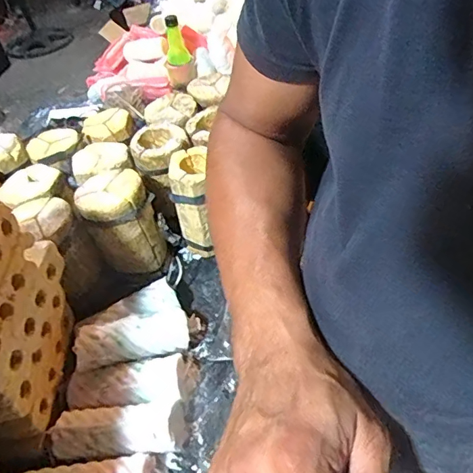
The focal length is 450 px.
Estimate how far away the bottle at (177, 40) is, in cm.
107.8
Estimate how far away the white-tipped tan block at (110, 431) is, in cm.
51.2
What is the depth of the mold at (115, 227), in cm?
66.6
